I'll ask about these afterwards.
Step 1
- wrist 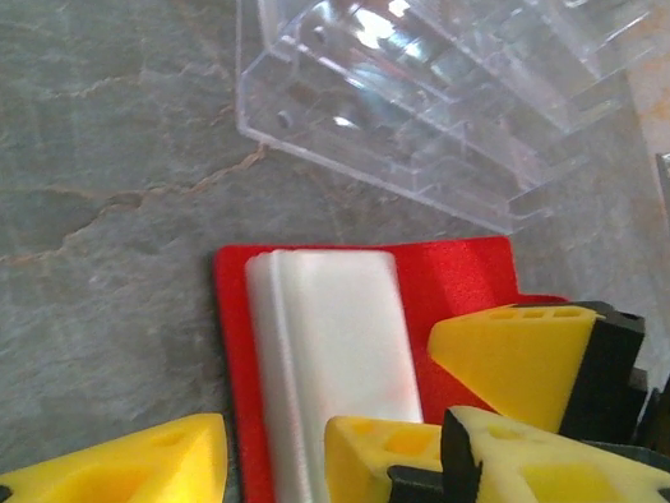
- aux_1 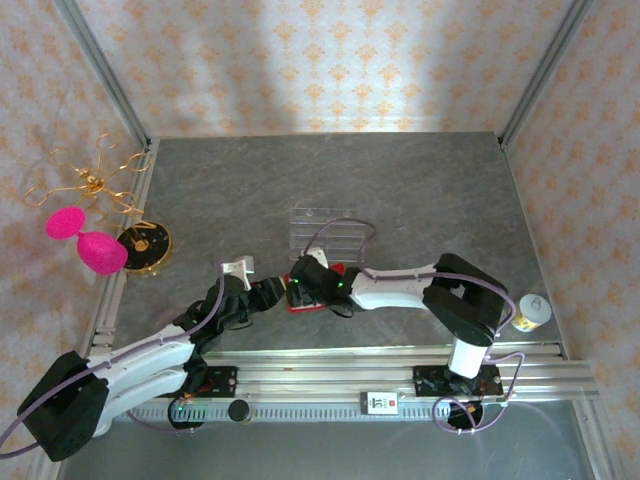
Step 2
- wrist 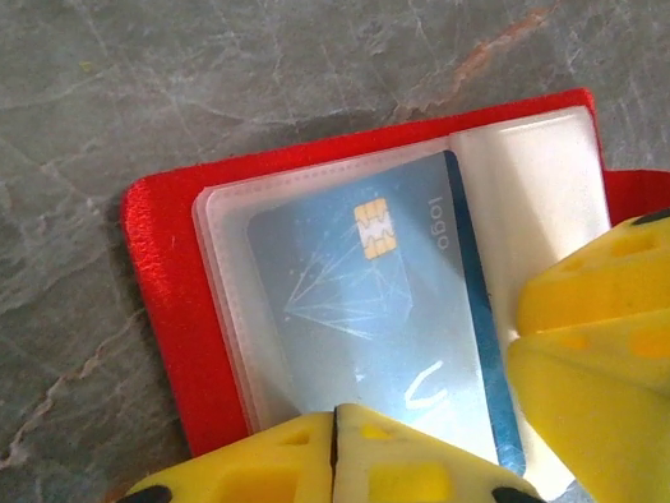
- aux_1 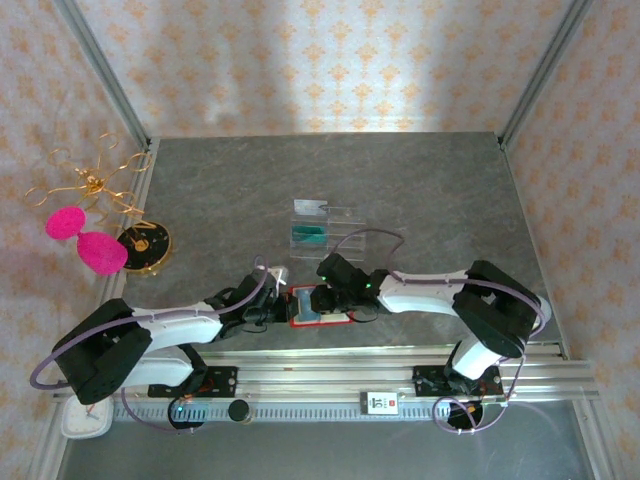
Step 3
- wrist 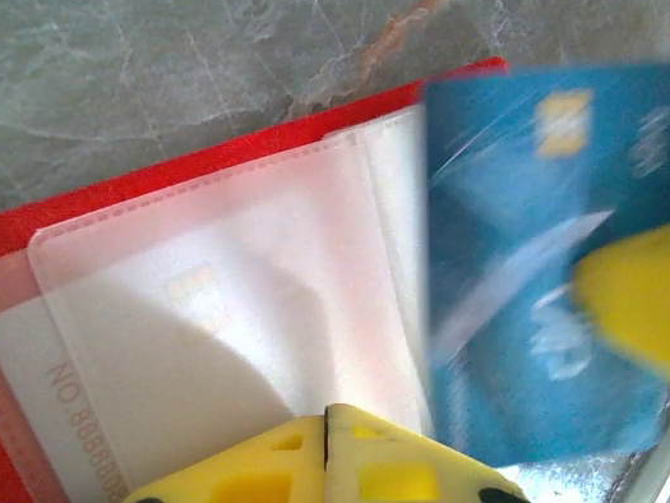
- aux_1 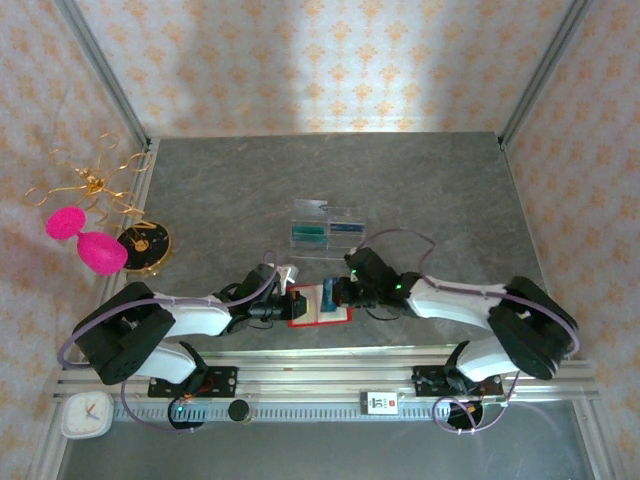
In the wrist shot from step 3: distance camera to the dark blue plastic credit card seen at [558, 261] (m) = 0.105
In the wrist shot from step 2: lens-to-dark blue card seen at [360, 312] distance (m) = 0.100
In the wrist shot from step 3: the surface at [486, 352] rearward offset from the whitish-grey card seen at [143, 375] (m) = 0.036
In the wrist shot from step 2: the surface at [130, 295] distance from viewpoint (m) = 0.084
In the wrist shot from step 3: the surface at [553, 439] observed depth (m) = 0.115
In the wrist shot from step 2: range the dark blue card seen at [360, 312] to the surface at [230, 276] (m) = 0.028
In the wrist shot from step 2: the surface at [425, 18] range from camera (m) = 0.127
